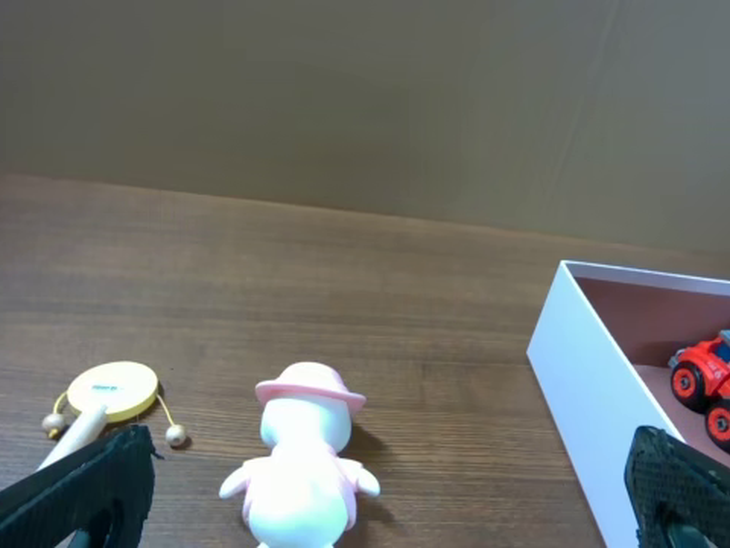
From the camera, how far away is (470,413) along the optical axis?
0.345 metres

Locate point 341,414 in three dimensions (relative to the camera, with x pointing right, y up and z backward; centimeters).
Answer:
(-1.3, -8.0, -28.1)

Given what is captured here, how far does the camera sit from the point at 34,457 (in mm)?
279

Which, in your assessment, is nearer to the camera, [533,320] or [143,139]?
[533,320]

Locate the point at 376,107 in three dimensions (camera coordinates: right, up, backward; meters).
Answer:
(0.013, 0.188, -0.557)

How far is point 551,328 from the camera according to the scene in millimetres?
364

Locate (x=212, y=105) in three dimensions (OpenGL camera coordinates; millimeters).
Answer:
(-169, 187, -558)

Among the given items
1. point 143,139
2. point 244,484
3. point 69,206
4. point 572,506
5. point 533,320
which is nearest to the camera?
point 244,484

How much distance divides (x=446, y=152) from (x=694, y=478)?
54.3 centimetres

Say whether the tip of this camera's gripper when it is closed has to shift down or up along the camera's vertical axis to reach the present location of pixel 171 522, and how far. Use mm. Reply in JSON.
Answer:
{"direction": "down", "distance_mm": 93}

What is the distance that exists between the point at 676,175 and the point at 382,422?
0.516m

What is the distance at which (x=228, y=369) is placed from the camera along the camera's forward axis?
0.356 metres

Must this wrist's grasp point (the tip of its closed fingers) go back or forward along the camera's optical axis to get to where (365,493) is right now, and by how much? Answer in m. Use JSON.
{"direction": "forward", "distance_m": 0.187}

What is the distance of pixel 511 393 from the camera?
0.367 m

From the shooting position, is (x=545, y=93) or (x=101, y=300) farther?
(x=545, y=93)

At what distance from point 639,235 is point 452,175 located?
27.4cm

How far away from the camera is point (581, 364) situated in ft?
1.014

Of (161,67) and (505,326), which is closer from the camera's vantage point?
(505,326)

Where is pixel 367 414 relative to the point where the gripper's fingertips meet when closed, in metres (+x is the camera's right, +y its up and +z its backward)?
(-0.003, -0.061, -0.238)

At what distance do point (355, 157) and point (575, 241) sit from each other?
30.6 centimetres

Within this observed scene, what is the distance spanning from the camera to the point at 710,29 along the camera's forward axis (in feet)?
1.678

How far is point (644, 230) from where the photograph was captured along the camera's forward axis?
0.637m

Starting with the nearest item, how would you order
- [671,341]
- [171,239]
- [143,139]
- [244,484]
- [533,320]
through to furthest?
[244,484], [671,341], [533,320], [171,239], [143,139]

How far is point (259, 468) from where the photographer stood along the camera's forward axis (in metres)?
0.252

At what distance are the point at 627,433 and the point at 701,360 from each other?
15.5 cm

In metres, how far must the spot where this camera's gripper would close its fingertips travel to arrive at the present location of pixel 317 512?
0.155

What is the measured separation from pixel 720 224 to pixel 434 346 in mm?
492
